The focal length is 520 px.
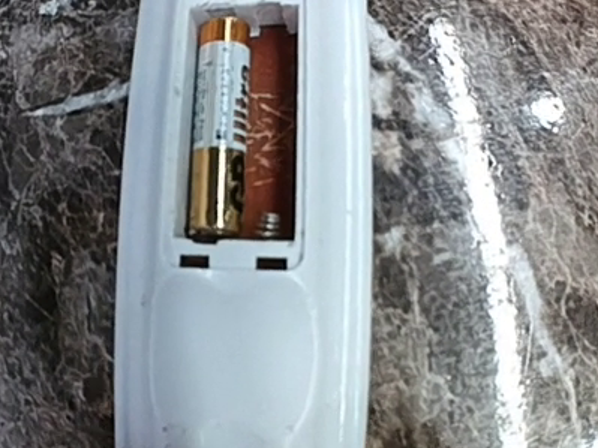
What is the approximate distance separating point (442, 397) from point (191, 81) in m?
0.08

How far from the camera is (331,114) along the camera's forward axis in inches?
3.63

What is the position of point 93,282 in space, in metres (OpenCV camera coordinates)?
(-0.046, 0.013, 0.109)

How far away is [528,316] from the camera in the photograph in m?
0.10

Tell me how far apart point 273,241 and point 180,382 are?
30 mm

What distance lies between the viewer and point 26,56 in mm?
117

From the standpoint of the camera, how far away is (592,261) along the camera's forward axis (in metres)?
0.10

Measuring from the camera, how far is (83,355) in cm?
10.7

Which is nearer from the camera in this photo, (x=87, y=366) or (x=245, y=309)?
(x=245, y=309)

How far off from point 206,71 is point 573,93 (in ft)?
0.28

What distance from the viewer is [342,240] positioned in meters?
0.09

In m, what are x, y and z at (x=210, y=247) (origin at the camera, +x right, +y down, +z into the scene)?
(-0.015, 0.004, 0.088)

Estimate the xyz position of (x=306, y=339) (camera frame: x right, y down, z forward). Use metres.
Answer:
(0.001, 0.020, 0.086)

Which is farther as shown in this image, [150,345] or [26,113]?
[26,113]

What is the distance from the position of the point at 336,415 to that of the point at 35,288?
7.4cm

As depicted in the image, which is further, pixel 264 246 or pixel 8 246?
pixel 8 246

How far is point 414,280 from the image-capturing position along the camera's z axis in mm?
106

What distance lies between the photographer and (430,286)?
0.11m

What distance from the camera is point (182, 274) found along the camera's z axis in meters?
0.09

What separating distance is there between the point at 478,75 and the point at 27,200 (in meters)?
0.11

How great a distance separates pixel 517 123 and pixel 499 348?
0.05 metres
